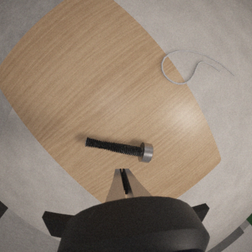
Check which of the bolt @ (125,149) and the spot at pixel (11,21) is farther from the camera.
spot at pixel (11,21)
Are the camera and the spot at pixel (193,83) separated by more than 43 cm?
No.
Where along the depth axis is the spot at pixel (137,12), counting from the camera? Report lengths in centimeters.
16.6
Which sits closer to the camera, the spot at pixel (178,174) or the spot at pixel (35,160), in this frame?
spot at pixel (35,160)
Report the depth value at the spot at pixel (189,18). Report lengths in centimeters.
17.4
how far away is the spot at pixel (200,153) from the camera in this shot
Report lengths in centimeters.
23.5
